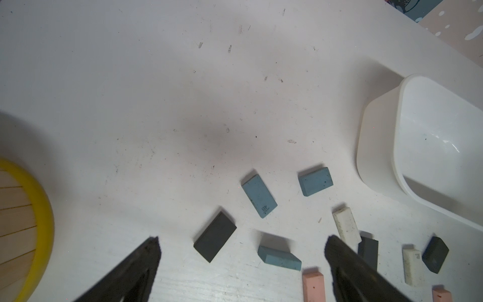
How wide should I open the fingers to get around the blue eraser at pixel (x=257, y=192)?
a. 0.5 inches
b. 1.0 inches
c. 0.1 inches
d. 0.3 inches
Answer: b.
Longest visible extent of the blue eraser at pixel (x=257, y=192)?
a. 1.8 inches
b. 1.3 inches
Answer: a.
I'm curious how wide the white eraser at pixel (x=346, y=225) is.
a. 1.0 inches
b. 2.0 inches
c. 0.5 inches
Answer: a.
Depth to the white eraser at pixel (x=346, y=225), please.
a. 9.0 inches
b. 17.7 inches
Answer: a.
